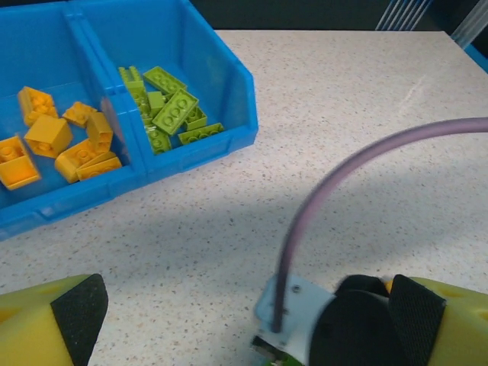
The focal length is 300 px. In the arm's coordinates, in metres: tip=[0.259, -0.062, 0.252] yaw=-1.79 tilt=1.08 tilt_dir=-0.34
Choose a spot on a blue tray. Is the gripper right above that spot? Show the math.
Blue tray: pixel (62, 47)
Where the gripper would land: (199, 352)
Error right in the picture ≈ -0.217 m
Error up in the picture ≈ 0.340 m
Picture right, in the arm's axes = (cos(yaw), sin(yaw)) = (cos(-1.79), sin(-1.79)) = (-0.217, -0.976)
Picture up, in the arm's axes = (-sin(yaw), cos(yaw)) = (0.976, -0.217)
Move = error right · picture right + error up · picture up = -0.217 · (-0.217, -0.976) + 0.340 · (0.976, -0.217) = (0.379, 0.138) m
Goal = tip + move = (0.259, -0.062) + (0.379, 0.138) = (0.638, 0.076) m
Distance to move = √(0.379² + 0.138²) = 0.403 m
Lined up (within 0.02 m)? 0.403 ≥ 0.02, so no
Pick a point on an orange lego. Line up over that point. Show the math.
Orange lego: pixel (19, 171)
Where the gripper would land: (199, 352)
Error right in the picture ≈ -0.211 m
Error up in the picture ≈ 0.162 m
Picture right, in the arm's axes = (cos(yaw), sin(yaw)) = (cos(-1.79), sin(-1.79)) = (-0.217, -0.976)
Picture up, in the arm's axes = (-sin(yaw), cos(yaw)) = (0.976, -0.217)
Move = error right · picture right + error up · picture up = -0.211 · (-0.217, -0.976) + 0.162 · (0.976, -0.217) = (0.204, 0.171) m
Goal = tip + move = (0.259, -0.062) + (0.204, 0.171) = (0.463, 0.109) m
Distance to move = √(0.204² + 0.171²) = 0.266 m
Lined up before the move (within 0.02 m)? 0.266 ≥ 0.02, so no
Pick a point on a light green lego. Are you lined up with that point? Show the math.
Light green lego: pixel (170, 118)
Where the gripper would land: (199, 352)
Error right in the picture ≈ -0.067 m
Error up in the picture ≈ 0.272 m
Picture right, in the arm's axes = (cos(yaw), sin(yaw)) = (cos(-1.79), sin(-1.79)) = (-0.217, -0.976)
Picture up, in the arm's axes = (-sin(yaw), cos(yaw)) = (0.976, -0.217)
Move = error right · picture right + error up · picture up = -0.067 · (-0.217, -0.976) + 0.272 · (0.976, -0.217) = (0.280, 0.006) m
Goal = tip + move = (0.259, -0.062) + (0.280, 0.006) = (0.539, -0.056) m
Distance to move = √(0.280² + 0.006²) = 0.280 m
Lined up (within 0.02 m)? 0.280 ≥ 0.02, so no
